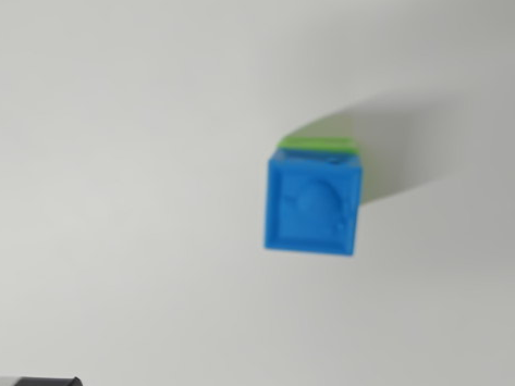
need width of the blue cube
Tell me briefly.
Something like 52 mm.
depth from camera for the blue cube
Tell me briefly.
I'd estimate 320 mm.
